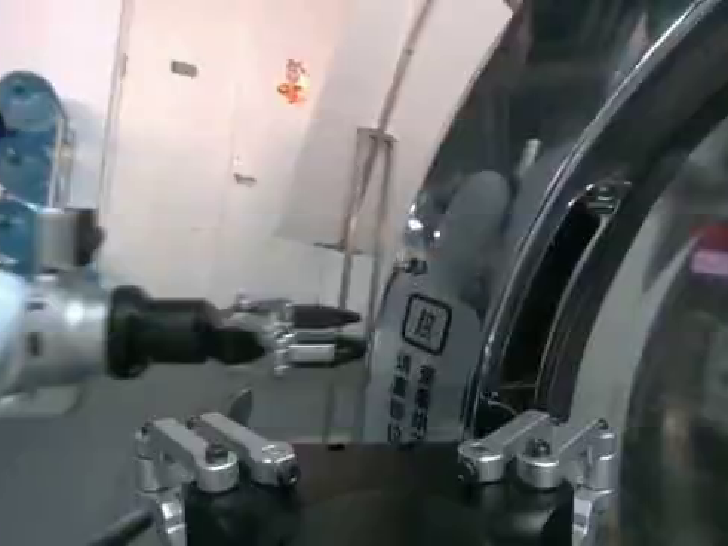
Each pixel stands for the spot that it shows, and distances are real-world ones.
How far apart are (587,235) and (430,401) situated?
0.09 m

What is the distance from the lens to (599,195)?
0.19 meters

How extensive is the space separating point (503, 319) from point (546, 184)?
0.169 ft

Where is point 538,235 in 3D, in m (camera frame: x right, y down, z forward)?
(0.064, -0.014, 0.184)

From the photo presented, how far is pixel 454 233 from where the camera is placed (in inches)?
7.43

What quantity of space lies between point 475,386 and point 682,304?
0.10 m

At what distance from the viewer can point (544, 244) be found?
184 millimetres

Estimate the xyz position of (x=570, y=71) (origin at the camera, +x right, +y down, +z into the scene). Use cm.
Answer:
(7.2, -7.0, 17.5)

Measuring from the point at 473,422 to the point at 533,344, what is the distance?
1.46 inches

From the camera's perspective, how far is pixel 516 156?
0.599ft

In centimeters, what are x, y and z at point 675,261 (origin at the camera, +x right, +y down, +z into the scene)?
(12.9, -0.5, 20.9)

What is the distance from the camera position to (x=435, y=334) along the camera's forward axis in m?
0.19

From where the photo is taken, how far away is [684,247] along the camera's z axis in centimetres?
20.8

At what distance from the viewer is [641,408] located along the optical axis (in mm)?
219

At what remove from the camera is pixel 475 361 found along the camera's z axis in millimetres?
187

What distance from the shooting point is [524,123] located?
181 mm
